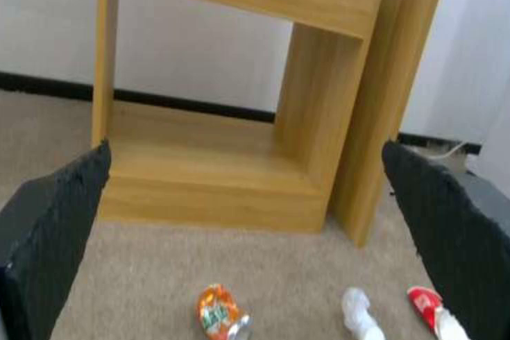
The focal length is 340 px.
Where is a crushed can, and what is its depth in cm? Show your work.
Pixel: (225, 329)
Opposite edges: (205, 335), (239, 307)
Apparent span = sqrt((239 - 205)**2 + (335 - 307)**2) = 44 px
True span ~ 7.7 cm
Depth = focal length * true span / apparent span = 340 * 7.7 / 44 = 59.5 cm
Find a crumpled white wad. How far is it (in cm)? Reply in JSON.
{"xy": [366, 333], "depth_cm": 58.5}
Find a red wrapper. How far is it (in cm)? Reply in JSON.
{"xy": [436, 319], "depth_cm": 67.5}
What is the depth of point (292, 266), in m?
0.767
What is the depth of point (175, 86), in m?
1.285
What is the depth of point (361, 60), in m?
0.754
